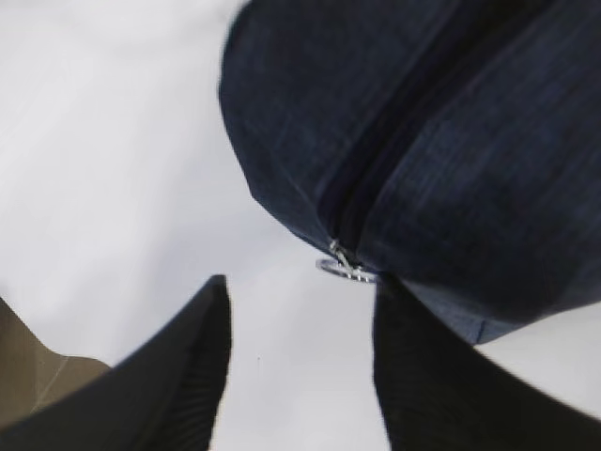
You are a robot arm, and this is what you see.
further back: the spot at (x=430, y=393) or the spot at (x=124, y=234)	The spot at (x=124, y=234).
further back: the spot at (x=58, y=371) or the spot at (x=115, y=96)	The spot at (x=115, y=96).
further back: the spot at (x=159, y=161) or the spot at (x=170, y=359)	The spot at (x=159, y=161).
